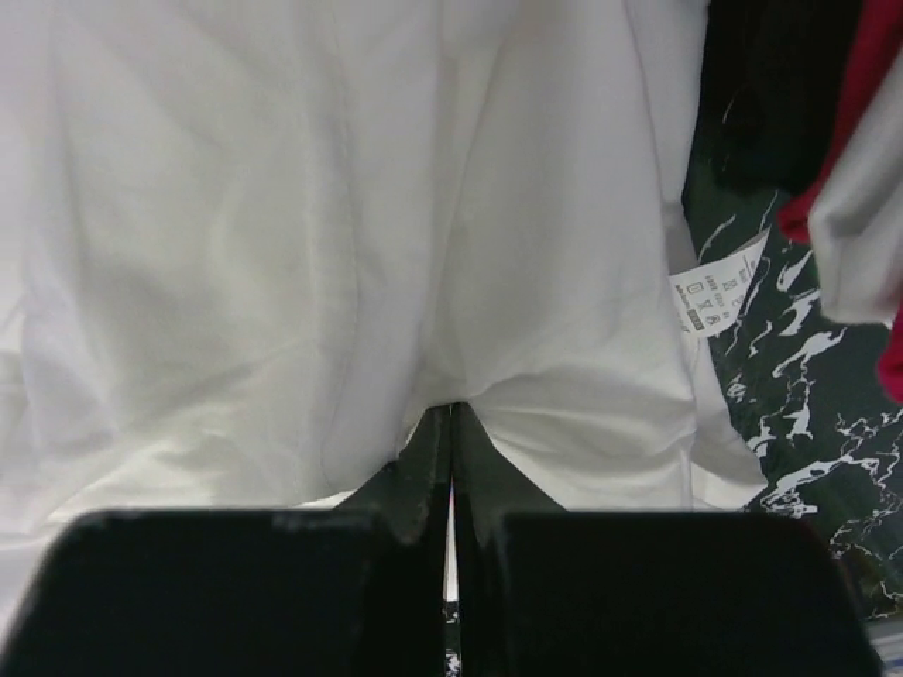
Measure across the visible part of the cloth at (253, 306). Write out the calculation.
Real size ~ 15.1 cm
Edges: (17, 306), (672, 306)
Size in the image = 672 - 17 = 655 px
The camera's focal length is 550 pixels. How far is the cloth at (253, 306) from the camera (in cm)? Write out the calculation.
Depth = focal length * real size / size in the image = 550 * 15.1 / 655 = 12.7 cm
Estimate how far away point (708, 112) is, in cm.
11.6
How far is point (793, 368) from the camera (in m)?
0.176
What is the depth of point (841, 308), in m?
0.104
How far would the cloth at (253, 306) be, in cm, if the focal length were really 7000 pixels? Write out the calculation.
Depth = focal length * real size / size in the image = 7000 * 15.1 / 655 = 161.4 cm
